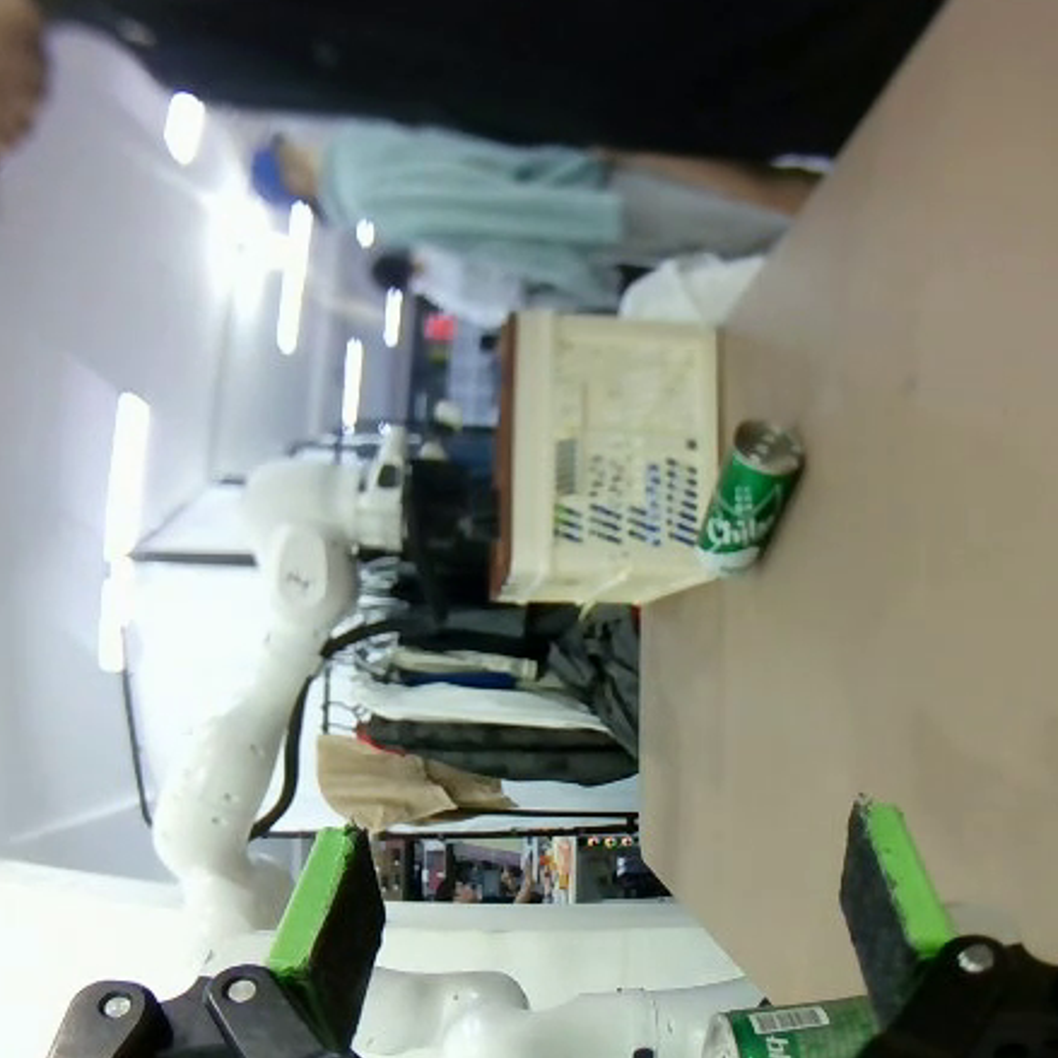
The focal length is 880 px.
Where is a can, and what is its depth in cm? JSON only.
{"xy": [762, 468], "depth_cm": 60.9}
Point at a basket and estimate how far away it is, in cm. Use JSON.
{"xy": [613, 410], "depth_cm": 81.1}
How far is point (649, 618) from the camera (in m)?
1.158
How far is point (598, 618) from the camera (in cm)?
195.6
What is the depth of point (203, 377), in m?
3.643
